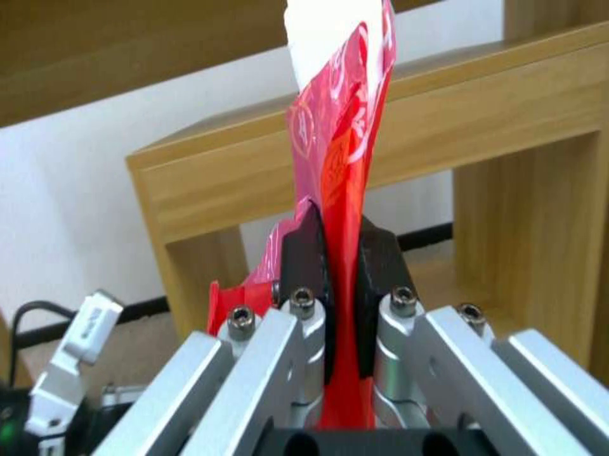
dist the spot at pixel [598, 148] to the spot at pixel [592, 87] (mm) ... 63
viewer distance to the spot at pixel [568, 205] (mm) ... 424
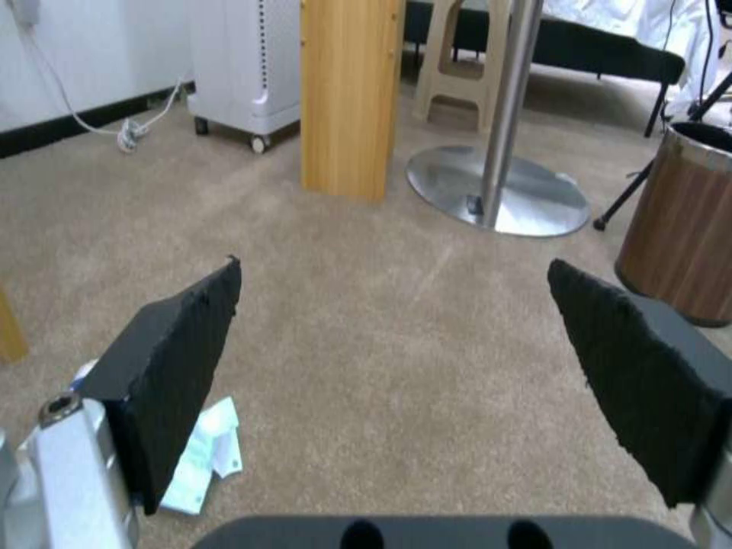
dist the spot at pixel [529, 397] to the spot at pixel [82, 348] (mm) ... 692
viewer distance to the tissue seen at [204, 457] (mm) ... 417
